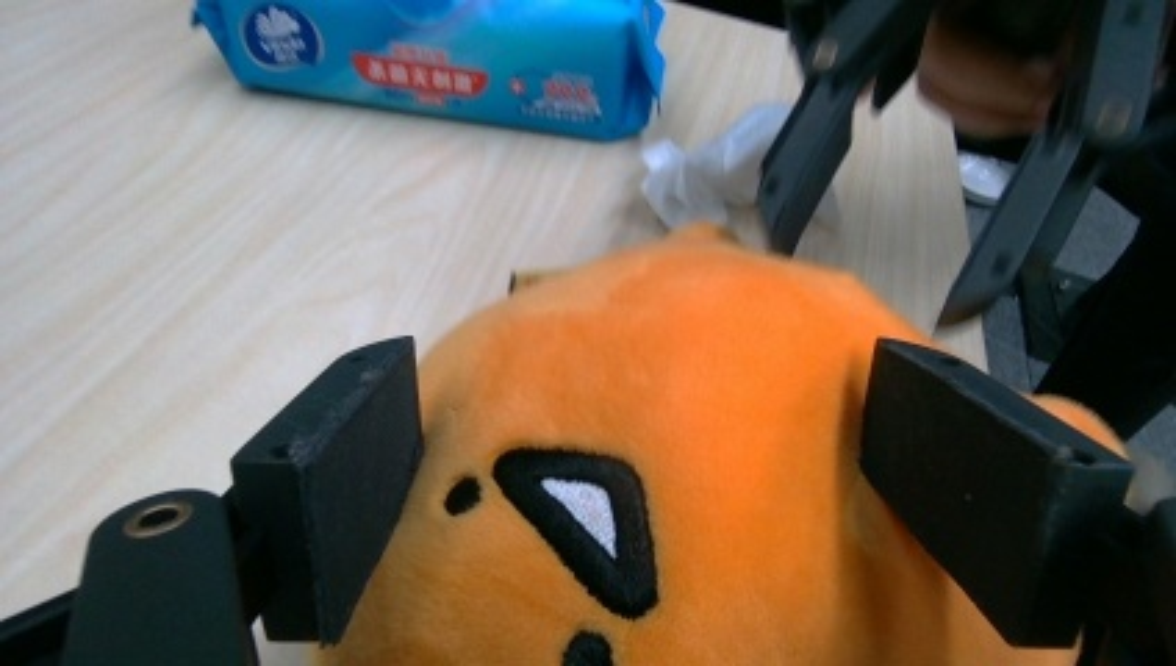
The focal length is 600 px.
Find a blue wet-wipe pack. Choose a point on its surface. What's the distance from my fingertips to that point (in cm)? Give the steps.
Where the fingertips would meet: pixel (639, 373), depth ≈ 11.4 cm
Blue wet-wipe pack: pixel (545, 65), depth ≈ 26.8 cm
Ahead = object depth - fingertip depth = 26.8 - 11.4 = 15.4 cm
Right of the fingertips ≈ -2.9 cm
Down from the fingertips ≈ -12.7 cm
Distance = sqrt(ahead^2 + right^2 + down^2) = sqrt(15.4^2 + (-2.9)^2 + (-12.7)^2) = 20.2 cm
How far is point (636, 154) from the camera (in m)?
0.297
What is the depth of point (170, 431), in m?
0.180
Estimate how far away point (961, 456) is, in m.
0.072
